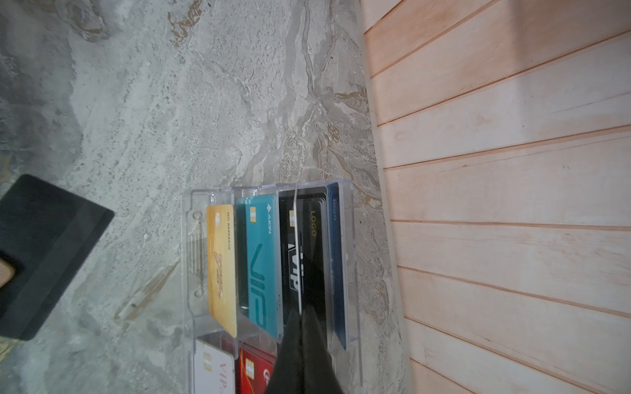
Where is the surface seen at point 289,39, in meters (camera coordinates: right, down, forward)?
(-0.012, -0.165, 0.252)

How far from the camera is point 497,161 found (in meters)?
0.24

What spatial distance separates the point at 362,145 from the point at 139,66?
0.820ft

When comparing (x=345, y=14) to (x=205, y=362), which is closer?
(x=205, y=362)

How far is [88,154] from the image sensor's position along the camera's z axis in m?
0.16

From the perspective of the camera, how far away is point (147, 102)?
0.18 meters

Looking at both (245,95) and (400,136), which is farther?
(400,136)

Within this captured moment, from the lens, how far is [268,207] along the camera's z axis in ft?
0.47

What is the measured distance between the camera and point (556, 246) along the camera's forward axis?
0.21 metres

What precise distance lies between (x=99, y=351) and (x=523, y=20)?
17.42 inches

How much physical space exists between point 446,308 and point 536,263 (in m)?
0.12

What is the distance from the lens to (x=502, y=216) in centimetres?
24.2

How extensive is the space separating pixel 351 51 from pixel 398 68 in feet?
0.23

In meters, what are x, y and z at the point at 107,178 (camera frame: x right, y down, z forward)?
(-0.143, -0.010, 0.164)

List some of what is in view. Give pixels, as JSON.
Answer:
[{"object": "thin card", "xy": [296, 239]}, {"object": "clear acrylic rack", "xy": [191, 255]}]

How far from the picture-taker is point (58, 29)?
15.6 centimetres

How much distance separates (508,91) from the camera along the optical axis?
0.736ft

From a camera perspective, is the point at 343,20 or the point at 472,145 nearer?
the point at 472,145
